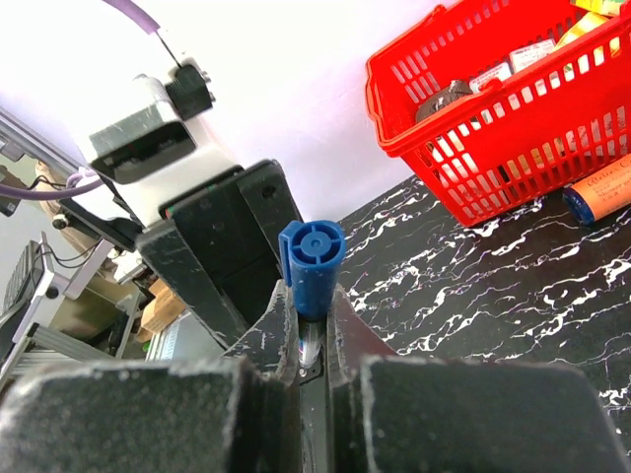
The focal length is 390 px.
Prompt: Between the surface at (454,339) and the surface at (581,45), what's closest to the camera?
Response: surface at (581,45)

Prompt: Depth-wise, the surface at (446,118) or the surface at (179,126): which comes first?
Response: surface at (179,126)

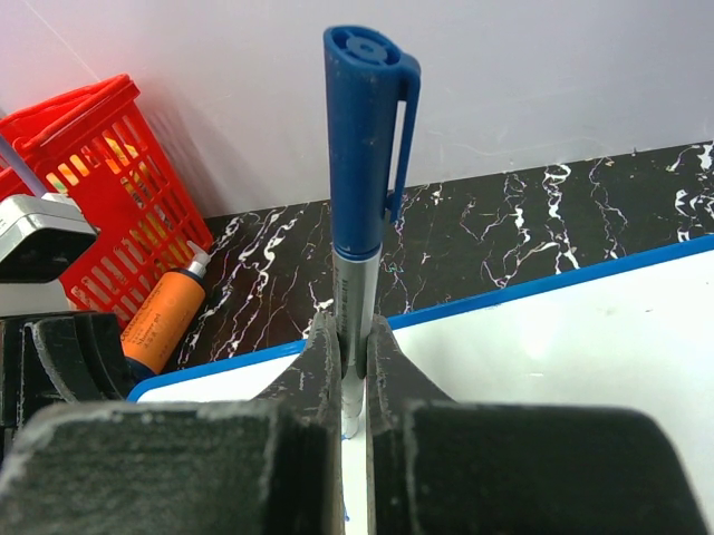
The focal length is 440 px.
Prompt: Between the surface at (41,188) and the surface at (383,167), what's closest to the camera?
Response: surface at (383,167)

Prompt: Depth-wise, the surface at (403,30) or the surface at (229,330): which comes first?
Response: surface at (403,30)

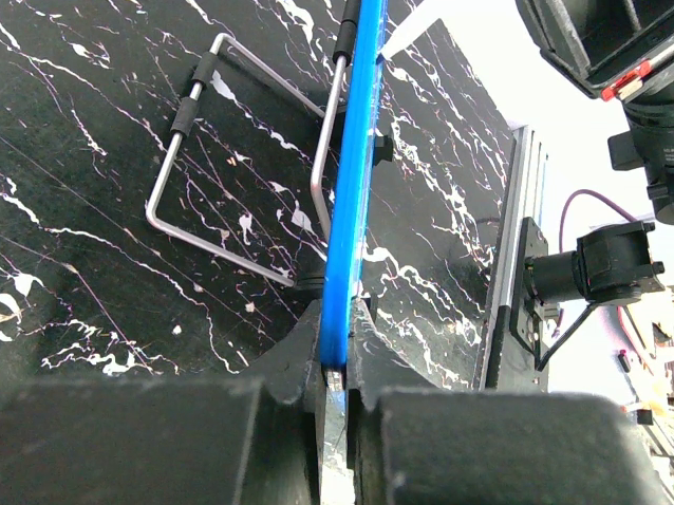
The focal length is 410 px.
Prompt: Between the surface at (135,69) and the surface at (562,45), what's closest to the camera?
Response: surface at (562,45)

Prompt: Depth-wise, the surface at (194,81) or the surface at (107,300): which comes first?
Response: surface at (107,300)

